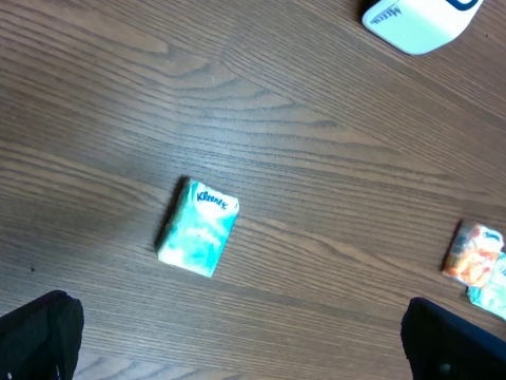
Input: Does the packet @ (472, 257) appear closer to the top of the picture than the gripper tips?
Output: Yes.
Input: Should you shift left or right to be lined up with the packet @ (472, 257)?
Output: The packet @ (472, 257)? right.
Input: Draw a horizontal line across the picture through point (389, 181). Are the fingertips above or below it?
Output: In the picture, the fingertips are below point (389, 181).
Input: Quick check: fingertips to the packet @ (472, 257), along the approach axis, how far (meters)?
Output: About 0.268 m, forward only.
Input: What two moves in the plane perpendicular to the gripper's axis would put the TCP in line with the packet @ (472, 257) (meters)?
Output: You'd move 0.289 m right and 0.185 m down.
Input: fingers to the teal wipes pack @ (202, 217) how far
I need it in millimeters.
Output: It measures 203 mm.
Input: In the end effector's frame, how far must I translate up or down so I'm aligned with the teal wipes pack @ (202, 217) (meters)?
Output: The gripper should go 0.080 m down.
